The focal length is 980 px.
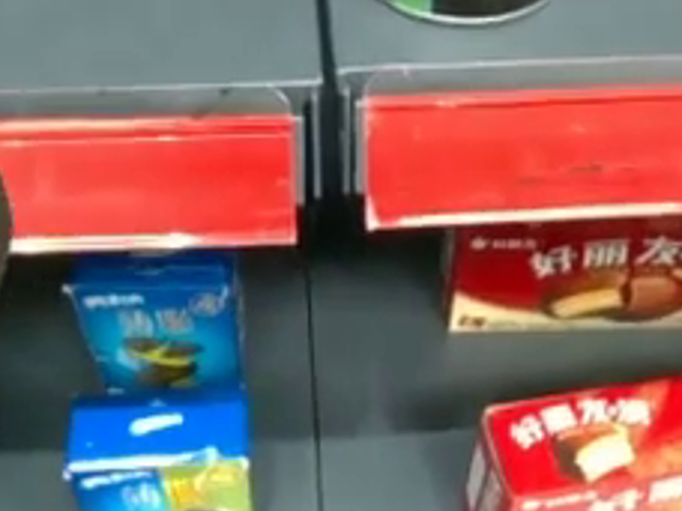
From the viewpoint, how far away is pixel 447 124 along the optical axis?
0.299m

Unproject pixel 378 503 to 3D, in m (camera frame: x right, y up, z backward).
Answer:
(0.024, -0.165, -0.656)

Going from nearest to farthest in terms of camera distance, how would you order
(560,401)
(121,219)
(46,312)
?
(121,219)
(560,401)
(46,312)

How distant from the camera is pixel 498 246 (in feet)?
2.200

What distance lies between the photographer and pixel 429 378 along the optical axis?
2.360 feet

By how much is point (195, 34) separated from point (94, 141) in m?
0.048

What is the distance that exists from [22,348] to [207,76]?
496 millimetres

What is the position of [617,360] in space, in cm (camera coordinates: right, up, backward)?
(20.5, -7.8, -73.4)

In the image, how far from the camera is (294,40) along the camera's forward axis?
30.3 cm

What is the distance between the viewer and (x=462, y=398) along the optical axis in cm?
71.0

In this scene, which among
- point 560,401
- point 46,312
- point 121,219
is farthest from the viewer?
point 46,312

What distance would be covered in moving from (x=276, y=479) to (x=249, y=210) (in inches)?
15.74

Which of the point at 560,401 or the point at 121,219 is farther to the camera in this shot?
the point at 560,401

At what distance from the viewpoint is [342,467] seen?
671mm

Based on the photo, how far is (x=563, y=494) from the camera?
0.558 meters

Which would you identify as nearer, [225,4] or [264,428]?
[225,4]

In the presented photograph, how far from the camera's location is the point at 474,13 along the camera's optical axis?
310 mm

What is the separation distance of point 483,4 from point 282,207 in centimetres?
9.0

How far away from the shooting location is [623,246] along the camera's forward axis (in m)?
0.675

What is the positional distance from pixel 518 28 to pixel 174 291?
34.8 centimetres

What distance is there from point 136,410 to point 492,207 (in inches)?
11.93

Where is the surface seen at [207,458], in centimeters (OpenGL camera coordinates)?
(-7.4, -11.2, -53.9)
